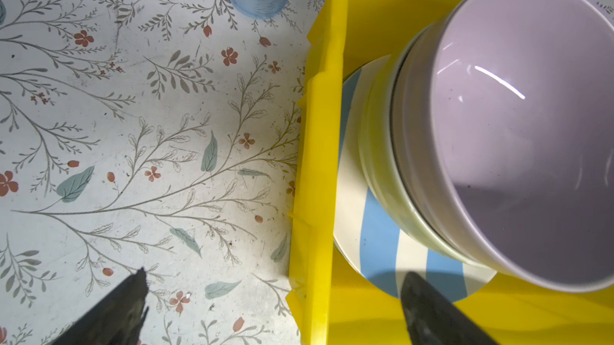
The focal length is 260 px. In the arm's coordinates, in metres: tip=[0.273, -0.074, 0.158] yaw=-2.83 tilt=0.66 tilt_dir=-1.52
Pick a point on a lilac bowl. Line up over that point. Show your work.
Lilac bowl: pixel (522, 116)
Where the gripper would land: (236, 228)
Gap right in the picture ≈ 0.186 m
Gap up in the picture ≈ 0.078 m
Picture right, in the arm's axes = (cos(yaw), sin(yaw)) = (cos(-2.83), sin(-2.83)) = (-0.952, -0.307)
Picture up, in the arm's axes = (-sin(yaw), cos(yaw)) = (0.307, -0.952)
Move = gap right × picture right + gap up × picture up = 0.186 × (-0.952, -0.307) + 0.078 × (0.307, -0.952) = (-0.153, -0.131) m
Target = tip + move = (0.273, -0.074) + (-0.153, -0.131) = (0.120, -0.205) m
Distance to move = √((-0.153)² + (-0.131)²) = 0.201 m
Already lined up (within 0.02 m)? 0.201 ≥ 0.02, so no
